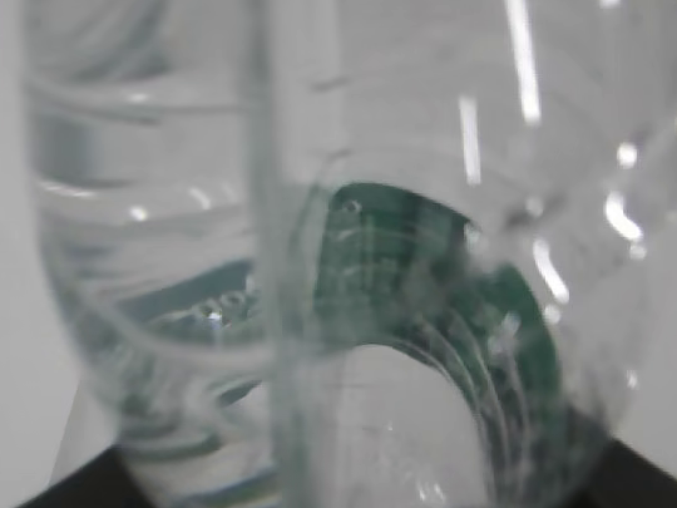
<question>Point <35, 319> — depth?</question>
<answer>About 452 mm.</answer>
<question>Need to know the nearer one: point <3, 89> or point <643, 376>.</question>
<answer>It's point <643, 376>.</answer>
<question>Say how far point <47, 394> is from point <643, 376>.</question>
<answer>approx 404 mm</answer>
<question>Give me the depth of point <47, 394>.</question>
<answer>Somewhere near 464 mm.</answer>
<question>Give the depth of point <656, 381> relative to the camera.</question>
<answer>About 340 mm from the camera.</answer>
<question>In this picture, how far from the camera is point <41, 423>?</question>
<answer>Point <41, 423> sits about 456 mm away.</answer>
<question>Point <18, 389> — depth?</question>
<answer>Looks like 427 mm.</answer>
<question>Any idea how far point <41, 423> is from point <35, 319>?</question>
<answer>75 mm</answer>
